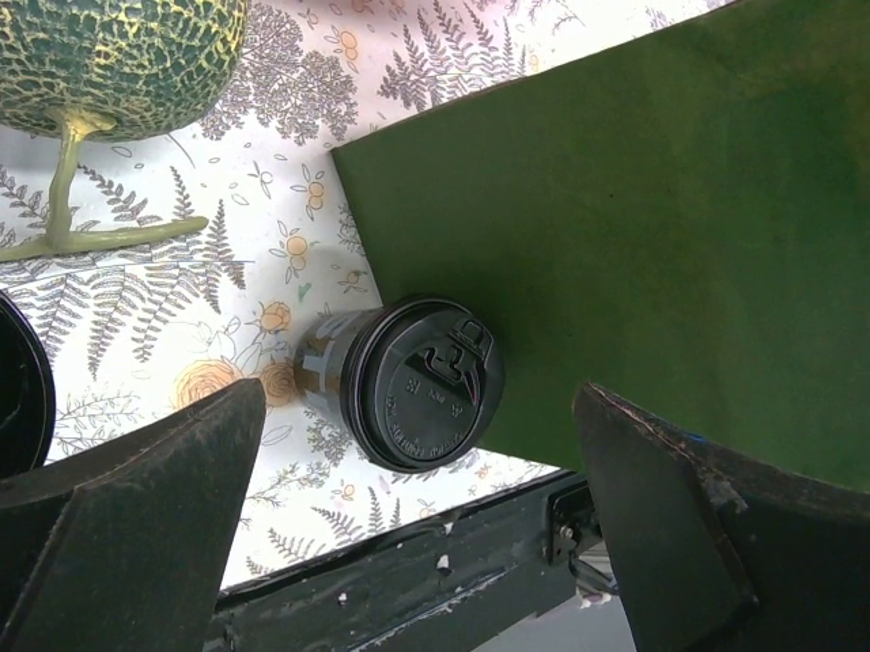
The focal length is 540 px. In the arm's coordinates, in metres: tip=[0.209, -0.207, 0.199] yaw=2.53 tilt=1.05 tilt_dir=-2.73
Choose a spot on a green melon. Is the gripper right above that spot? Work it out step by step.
Green melon: at (113, 71)
Going straight down, the gripper lands at: (194, 353)
Error right in the image: about -0.059 m
Error up in the image: about 0.097 m
Image right, in the arm's axes = (cos(yaw), sin(yaw)) = (cos(2.53), sin(2.53)) = (-0.819, 0.574)
Image up, in the arm's axes = (-sin(yaw), cos(yaw)) = (-0.574, -0.819)
Move = error right * image right + error up * image up = -0.059 * (-0.819, 0.574) + 0.097 * (-0.574, -0.819) = (-0.007, -0.113) m
New position = tip + move = (0.209, -0.207) + (-0.007, -0.113) = (0.202, -0.320) m
Distance to move = sqrt((-0.007)^2 + (-0.113)^2) = 0.113 m
Lined up (within 0.02 m)? 0.113 >= 0.02, so no
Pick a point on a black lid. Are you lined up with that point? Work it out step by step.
Black lid: at (424, 370)
Going straight down, the gripper lands at: (194, 353)
Error right in the image: about 0.070 m
Error up in the image: about -0.004 m
Image right, in the arm's axes = (cos(yaw), sin(yaw)) = (cos(2.53), sin(2.53)) = (-0.819, 0.574)
Image up, in the arm's axes = (-sin(yaw), cos(yaw)) = (-0.574, -0.819)
Move = error right * image right + error up * image up = 0.070 * (-0.819, 0.574) + (-0.004) * (-0.574, -0.819) = (-0.055, 0.043) m
New position = tip + move = (0.209, -0.207) + (-0.055, 0.043) = (0.154, -0.164) m
Distance to move = sqrt((-0.055)^2 + 0.043^2) = 0.070 m
Lined up (within 0.02 m)? 0.070 >= 0.02, so no
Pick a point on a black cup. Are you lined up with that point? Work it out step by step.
Black cup: at (25, 372)
Going straight down, the gripper lands at: (194, 353)
Error right in the image: about -0.084 m
Error up in the image: about 0.007 m (as if seen from straight overhead; perspective puts the point's pixel below the landing spot)
Image right, in the arm's axes = (cos(yaw), sin(yaw)) = (cos(2.53), sin(2.53)) = (-0.819, 0.574)
Image up, in the arm's axes = (-sin(yaw), cos(yaw)) = (-0.574, -0.819)
Move = error right * image right + error up * image up = -0.084 * (-0.819, 0.574) + 0.007 * (-0.574, -0.819) = (0.065, -0.054) m
New position = tip + move = (0.209, -0.207) + (0.065, -0.054) = (0.274, -0.261) m
Distance to move = sqrt(0.065^2 + (-0.054)^2) = 0.085 m
Lined up (within 0.02 m)? 0.085 >= 0.02, so no
